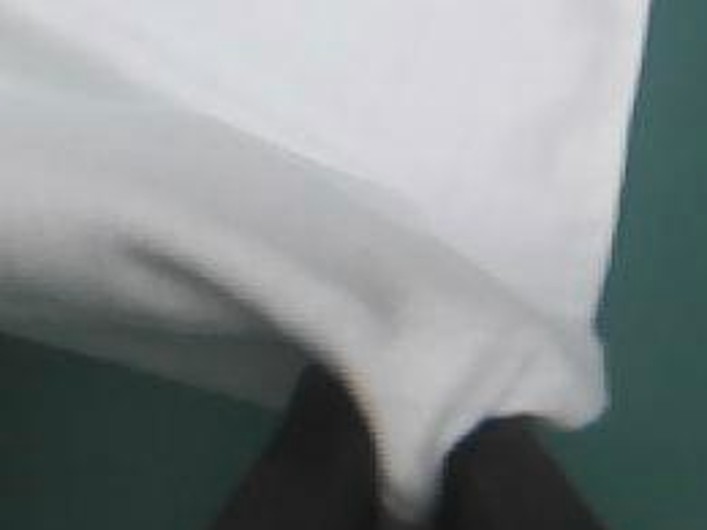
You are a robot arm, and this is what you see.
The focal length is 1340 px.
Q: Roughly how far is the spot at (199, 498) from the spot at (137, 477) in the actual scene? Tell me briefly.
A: About 1.4 cm, straight-line.
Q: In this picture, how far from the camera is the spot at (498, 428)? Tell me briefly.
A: The camera is 10.6 cm from the spot at (498, 428).
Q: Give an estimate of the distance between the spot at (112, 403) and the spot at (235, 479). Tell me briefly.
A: roughly 3.1 cm
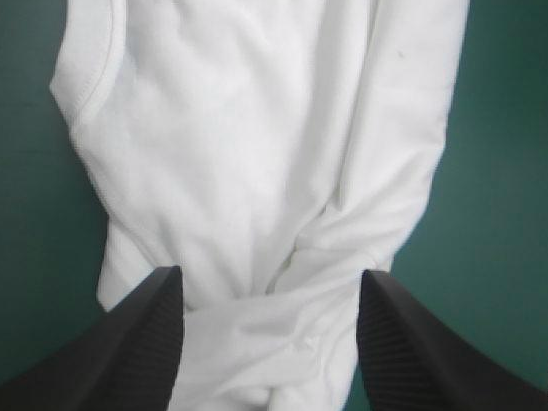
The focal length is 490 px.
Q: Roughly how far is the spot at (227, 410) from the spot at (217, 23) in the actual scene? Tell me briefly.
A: About 20.8 cm, straight-line.
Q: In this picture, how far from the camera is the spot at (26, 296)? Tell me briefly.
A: The camera is 23.4 cm from the spot at (26, 296).
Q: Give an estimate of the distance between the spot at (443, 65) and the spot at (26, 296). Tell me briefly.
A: roughly 26.5 cm
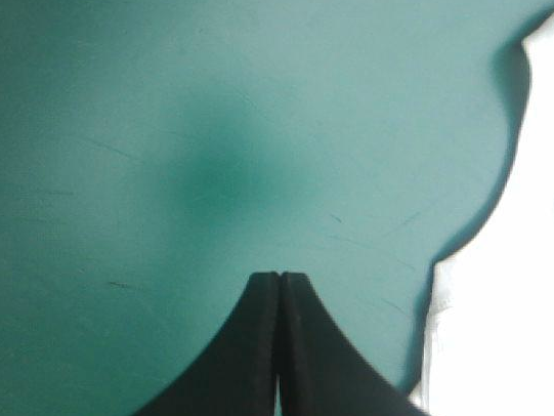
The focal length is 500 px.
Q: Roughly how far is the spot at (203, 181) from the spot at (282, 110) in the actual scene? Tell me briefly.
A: About 4.9 cm, straight-line.
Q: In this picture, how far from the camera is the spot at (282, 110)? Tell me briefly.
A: The camera is 23.0 cm from the spot at (282, 110).
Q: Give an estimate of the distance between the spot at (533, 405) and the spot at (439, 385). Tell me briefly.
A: roughly 5.6 cm
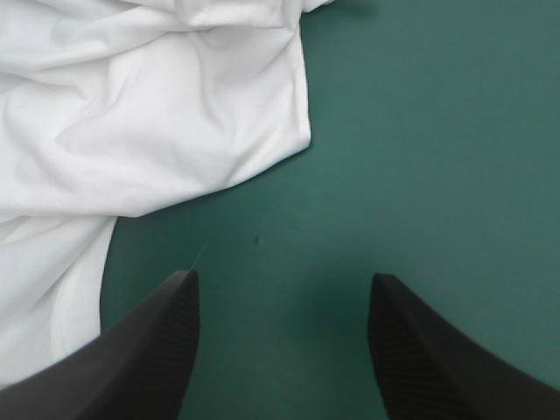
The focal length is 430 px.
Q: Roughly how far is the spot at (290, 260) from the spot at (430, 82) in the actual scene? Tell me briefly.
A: About 14.1 cm, straight-line.
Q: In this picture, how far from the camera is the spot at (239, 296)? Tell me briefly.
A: The camera is 26.3 cm from the spot at (239, 296).
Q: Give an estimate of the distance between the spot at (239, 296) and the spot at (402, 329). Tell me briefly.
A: roughly 18.0 cm
